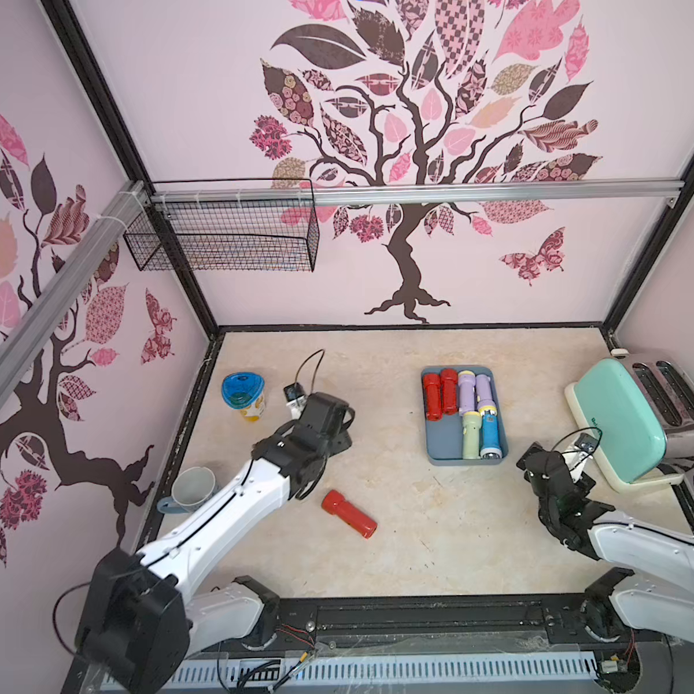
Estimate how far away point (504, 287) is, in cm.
119.4
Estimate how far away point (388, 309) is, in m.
1.233
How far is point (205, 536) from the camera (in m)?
0.459
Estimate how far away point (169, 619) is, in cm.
40.3
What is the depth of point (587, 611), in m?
0.683
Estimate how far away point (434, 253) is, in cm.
111.5
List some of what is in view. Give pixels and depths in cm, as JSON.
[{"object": "blue lidded cup", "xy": [244, 391], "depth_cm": 96.6}, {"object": "white slotted cable duct", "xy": [568, 663], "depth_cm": 72.0}]
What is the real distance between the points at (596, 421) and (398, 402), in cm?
46.5
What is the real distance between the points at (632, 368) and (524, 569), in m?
0.470
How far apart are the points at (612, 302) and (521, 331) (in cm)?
28.2
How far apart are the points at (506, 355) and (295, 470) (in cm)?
77.6
